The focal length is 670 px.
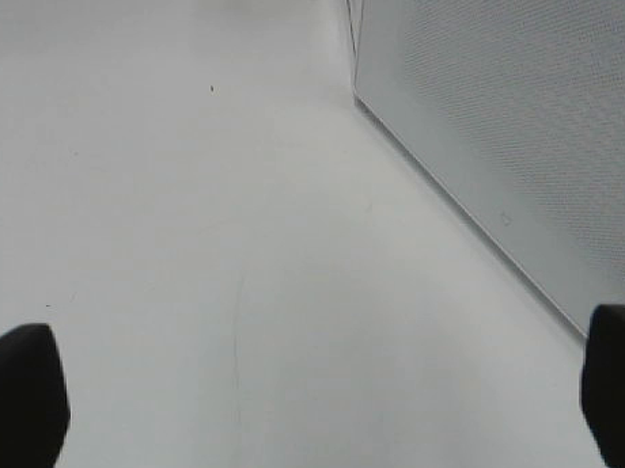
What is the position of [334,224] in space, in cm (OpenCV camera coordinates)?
(1.6, -0.7, 46.2)

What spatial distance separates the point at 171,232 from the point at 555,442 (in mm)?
269

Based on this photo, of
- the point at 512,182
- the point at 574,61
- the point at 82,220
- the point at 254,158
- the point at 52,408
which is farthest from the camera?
the point at 254,158

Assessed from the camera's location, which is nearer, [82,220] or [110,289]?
[110,289]

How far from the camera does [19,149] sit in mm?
500

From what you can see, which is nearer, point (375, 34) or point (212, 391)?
point (212, 391)

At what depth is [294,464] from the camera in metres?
0.352

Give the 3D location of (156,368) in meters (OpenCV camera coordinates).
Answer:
(-0.089, 0.077, 0.387)

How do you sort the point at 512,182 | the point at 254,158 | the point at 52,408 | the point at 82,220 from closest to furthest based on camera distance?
1. the point at 52,408
2. the point at 512,182
3. the point at 82,220
4. the point at 254,158

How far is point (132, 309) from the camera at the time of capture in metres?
0.412

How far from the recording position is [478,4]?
37.6cm

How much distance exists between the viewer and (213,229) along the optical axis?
45.5cm

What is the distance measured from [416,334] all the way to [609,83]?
178 millimetres

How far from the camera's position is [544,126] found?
361 mm

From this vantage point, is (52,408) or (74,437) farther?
(74,437)

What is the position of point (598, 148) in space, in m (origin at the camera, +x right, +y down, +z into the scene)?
(0.141, -0.042, 0.331)

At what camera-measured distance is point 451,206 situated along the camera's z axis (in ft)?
1.562

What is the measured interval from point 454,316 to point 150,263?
0.645ft

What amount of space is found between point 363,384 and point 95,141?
0.276m

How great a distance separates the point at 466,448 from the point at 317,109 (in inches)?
11.55

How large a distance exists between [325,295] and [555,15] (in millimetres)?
206

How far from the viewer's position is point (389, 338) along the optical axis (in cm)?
40.4

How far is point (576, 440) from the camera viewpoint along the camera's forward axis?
0.365 meters
